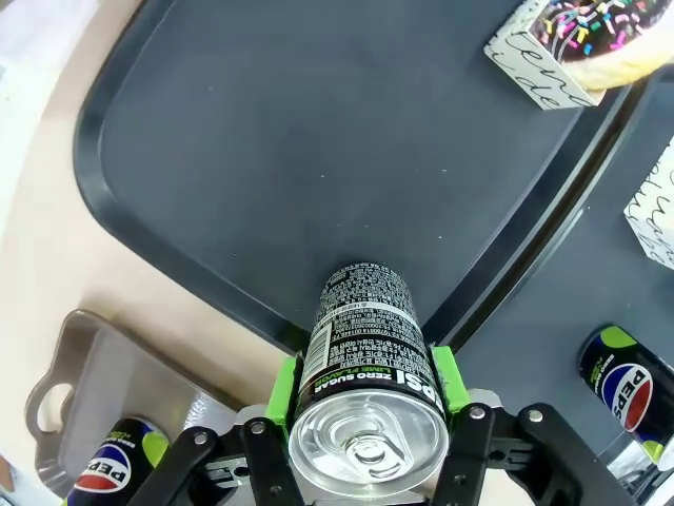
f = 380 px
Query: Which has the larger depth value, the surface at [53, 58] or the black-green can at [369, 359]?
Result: The surface at [53, 58]
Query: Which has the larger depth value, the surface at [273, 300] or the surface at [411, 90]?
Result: The surface at [273, 300]
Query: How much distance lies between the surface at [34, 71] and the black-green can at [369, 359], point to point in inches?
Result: ~10.9 in
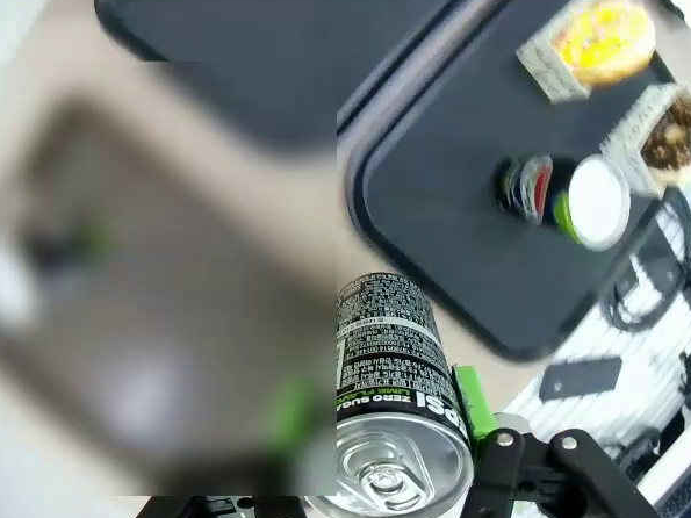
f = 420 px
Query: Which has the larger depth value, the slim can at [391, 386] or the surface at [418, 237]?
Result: The surface at [418, 237]
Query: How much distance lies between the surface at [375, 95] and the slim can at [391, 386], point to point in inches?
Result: ~10.0 in
